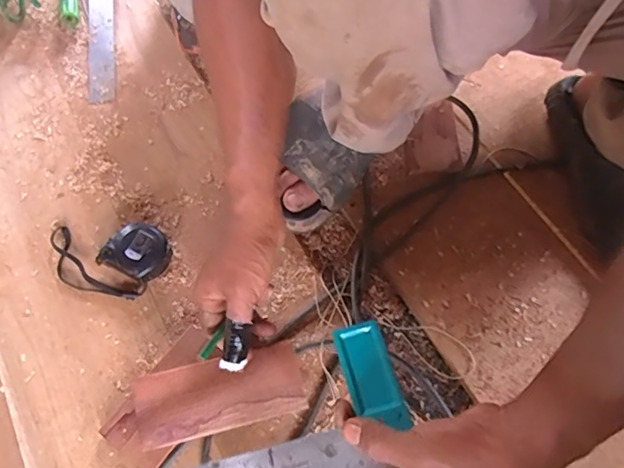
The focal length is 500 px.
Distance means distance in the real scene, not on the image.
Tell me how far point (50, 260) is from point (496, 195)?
0.520 meters

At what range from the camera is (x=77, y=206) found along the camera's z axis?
1.878 ft

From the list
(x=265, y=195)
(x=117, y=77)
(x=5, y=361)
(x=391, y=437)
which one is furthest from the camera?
(x=117, y=77)

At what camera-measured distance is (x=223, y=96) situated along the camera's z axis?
408mm

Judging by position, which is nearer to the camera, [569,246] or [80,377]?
[80,377]

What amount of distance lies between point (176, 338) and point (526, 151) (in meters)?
0.466

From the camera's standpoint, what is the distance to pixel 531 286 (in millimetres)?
570

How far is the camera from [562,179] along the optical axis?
1.994ft

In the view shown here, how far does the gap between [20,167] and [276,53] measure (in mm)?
381

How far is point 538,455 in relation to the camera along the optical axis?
34.7 cm

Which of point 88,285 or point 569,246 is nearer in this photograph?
point 88,285

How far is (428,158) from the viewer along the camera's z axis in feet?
2.000

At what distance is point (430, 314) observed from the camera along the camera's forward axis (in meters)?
0.551

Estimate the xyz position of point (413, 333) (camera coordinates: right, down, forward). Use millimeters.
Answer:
(106, 106, 559)

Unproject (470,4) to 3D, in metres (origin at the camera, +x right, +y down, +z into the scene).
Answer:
(0.073, -0.108, 0.240)

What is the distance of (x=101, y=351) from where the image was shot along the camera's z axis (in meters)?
0.512

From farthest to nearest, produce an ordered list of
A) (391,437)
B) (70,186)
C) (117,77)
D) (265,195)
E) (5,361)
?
(117,77) > (70,186) > (5,361) > (265,195) > (391,437)

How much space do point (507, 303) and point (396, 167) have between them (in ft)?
0.627

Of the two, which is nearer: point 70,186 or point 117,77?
point 70,186

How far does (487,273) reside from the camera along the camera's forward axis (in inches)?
22.52

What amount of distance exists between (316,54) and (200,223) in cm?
34.8

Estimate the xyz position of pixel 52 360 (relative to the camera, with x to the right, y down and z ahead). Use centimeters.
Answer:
(-26.9, 13.1, 50.3)

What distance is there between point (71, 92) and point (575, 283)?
64.8 centimetres
